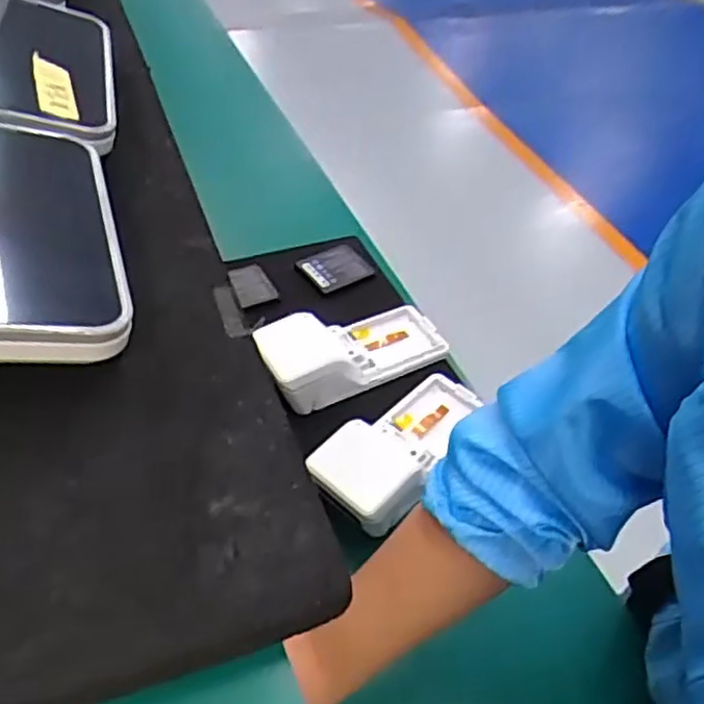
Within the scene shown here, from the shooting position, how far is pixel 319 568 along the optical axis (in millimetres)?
131

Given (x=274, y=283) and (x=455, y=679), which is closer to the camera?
(x=455, y=679)

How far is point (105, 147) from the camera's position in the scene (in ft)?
0.68

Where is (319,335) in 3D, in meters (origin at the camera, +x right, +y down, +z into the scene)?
(-0.033, -0.016, 0.708)

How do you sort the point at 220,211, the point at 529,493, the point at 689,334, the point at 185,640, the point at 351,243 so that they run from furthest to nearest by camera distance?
the point at 220,211 > the point at 351,243 > the point at 529,493 > the point at 689,334 > the point at 185,640

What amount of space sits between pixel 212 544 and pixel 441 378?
0.60 metres

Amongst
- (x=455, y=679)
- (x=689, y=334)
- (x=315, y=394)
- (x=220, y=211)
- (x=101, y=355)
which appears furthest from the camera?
(x=220, y=211)

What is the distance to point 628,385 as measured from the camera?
365 millimetres

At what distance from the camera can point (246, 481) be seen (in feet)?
0.47

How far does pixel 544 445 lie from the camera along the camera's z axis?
395mm

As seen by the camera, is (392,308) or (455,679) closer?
(455,679)

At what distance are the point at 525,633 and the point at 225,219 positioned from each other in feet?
3.06

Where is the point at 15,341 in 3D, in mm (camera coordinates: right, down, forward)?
(-67, -2, 141)

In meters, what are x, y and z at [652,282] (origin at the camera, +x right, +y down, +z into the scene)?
(0.153, -0.035, 0.363)

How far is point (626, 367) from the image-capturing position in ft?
1.20

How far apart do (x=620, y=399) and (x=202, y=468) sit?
279mm

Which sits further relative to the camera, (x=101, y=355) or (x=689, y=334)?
(x=689, y=334)

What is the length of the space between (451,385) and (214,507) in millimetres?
590

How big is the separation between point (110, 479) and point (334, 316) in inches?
26.26

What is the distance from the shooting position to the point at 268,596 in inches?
5.01

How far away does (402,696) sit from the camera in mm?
580

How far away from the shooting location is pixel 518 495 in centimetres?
40.8
